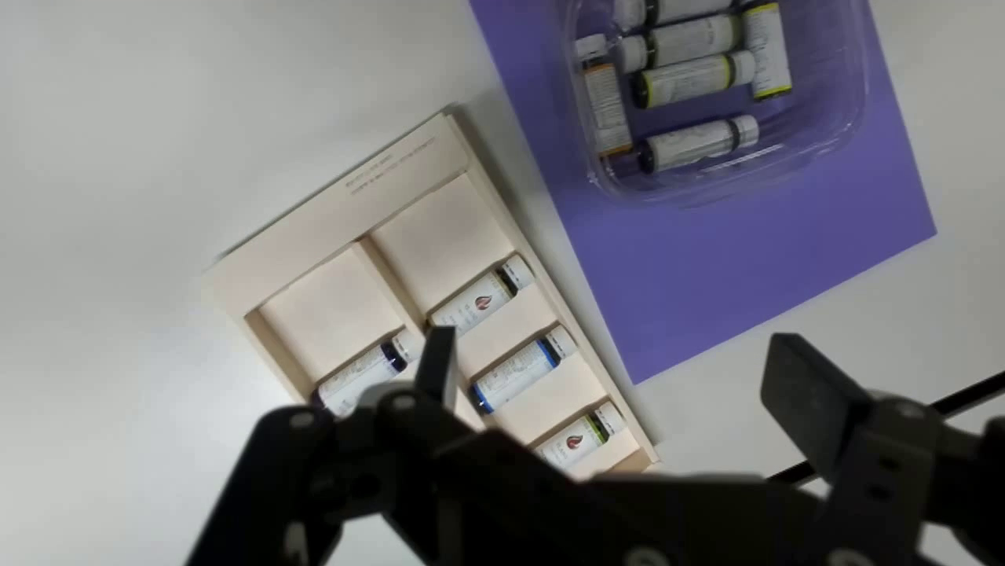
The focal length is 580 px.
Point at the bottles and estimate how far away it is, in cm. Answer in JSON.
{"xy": [514, 377], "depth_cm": 39.1}
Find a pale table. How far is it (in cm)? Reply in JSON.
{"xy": [118, 158], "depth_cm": 36.7}
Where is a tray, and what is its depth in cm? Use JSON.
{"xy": [440, 244], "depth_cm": 39.3}
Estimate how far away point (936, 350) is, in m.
0.46
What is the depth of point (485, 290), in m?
0.39
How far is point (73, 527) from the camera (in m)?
0.40
